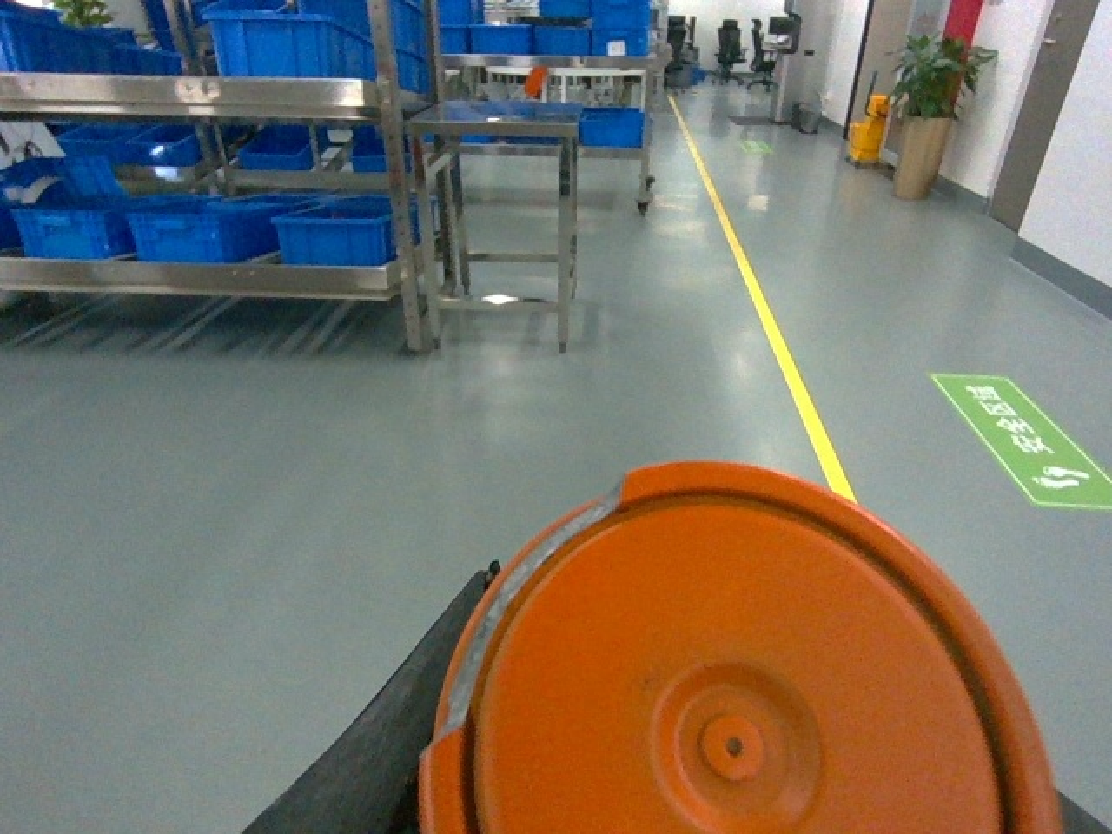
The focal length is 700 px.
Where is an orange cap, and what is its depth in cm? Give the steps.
Pixel: (739, 668)
Endpoints: (456, 648), (998, 648)
Apparent size = 998 - 456 = 542 px
Real size ~ 5.5 cm
Distance = focal length * real size / apparent size = 700 * 5.5 / 542 = 7.1 cm
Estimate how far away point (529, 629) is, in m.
0.076
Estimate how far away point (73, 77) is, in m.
1.970
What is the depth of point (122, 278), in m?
2.278
